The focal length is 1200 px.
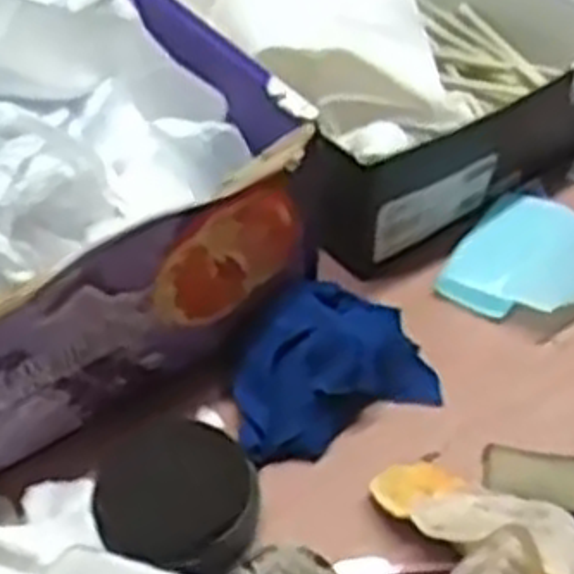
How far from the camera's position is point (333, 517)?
0.69 meters

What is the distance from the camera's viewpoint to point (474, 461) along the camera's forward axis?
0.69 metres

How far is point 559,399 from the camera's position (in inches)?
28.52

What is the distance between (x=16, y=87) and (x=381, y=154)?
22.9 centimetres

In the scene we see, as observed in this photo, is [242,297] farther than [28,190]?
Yes

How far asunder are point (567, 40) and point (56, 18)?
36.8 centimetres

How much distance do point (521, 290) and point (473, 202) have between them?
0.08m

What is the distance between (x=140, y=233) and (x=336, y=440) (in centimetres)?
17.7

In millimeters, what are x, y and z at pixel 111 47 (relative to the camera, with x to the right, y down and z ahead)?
(-112, -151, 781)

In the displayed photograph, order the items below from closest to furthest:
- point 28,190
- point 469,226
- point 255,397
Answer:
point 28,190, point 255,397, point 469,226

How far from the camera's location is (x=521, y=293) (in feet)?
2.54

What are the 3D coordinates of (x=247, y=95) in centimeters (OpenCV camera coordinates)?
(-2.3, -11.1, 72.1)

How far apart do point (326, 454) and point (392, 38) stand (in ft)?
1.00

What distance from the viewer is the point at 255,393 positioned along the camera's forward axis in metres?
0.71

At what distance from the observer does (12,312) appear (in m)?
0.61

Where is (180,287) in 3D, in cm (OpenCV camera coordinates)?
(-6.2, 0.0, 69.5)

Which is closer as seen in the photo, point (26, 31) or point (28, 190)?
point (28, 190)

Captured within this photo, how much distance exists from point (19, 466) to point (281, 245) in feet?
0.69

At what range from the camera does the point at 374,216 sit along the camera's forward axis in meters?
0.78

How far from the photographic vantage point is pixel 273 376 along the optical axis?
703 mm

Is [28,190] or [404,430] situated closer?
[28,190]

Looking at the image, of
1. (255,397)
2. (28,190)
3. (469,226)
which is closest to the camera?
(28,190)

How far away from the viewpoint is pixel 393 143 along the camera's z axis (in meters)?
0.76
